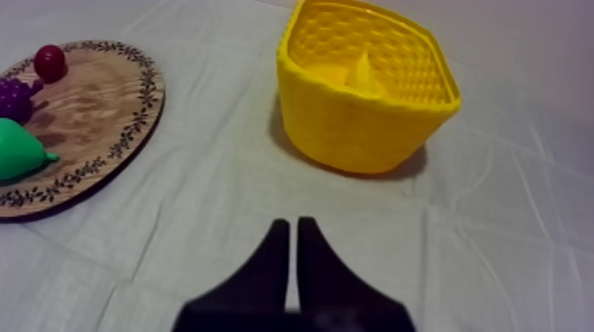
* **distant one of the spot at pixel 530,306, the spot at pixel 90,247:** the spot at pixel 530,306
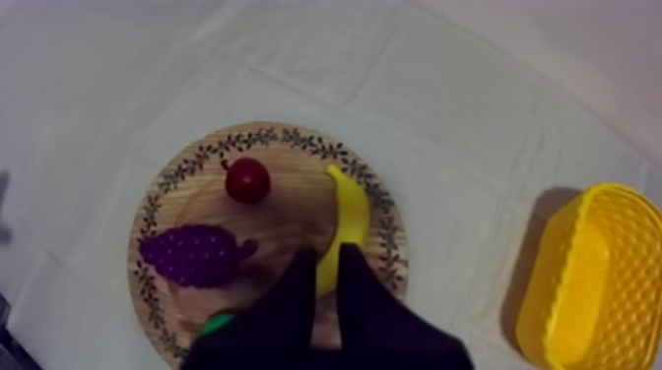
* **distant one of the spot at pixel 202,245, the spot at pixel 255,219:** the spot at pixel 255,219
